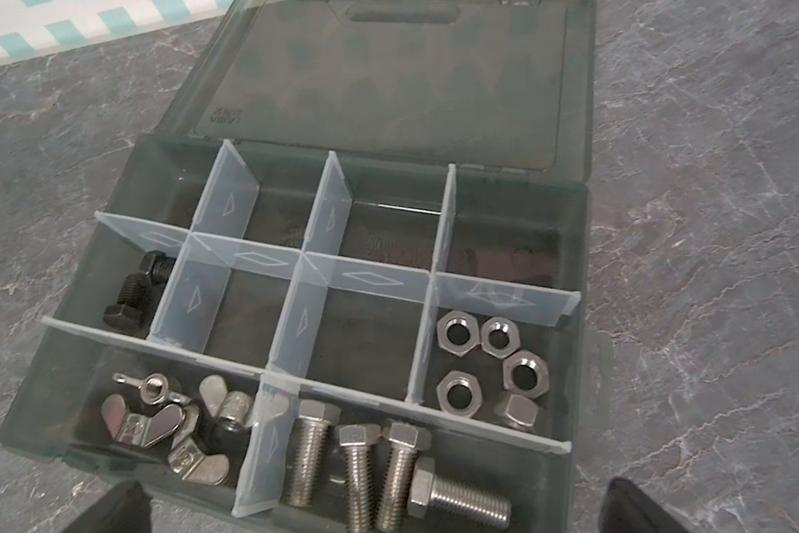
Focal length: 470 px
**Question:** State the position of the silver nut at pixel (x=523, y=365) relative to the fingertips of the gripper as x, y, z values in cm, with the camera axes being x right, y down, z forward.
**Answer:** 8.5, 1.2, 17.1

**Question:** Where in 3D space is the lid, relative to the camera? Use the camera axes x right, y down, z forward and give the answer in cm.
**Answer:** 4.7, -13.2, 36.8

